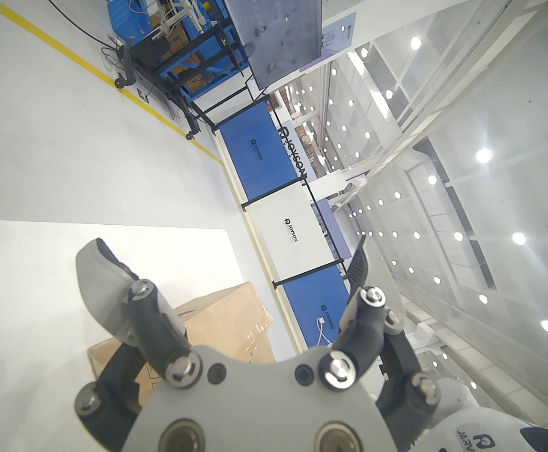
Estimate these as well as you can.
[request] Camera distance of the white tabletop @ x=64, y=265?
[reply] ~29.0 cm.
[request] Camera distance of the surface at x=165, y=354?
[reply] ~6.5 cm.
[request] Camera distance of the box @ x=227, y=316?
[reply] ~36.1 cm.
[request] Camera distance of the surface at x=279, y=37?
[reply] ~163.0 cm.
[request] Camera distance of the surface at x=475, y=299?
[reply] ~451.7 cm.
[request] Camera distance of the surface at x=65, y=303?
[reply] ~27.2 cm.
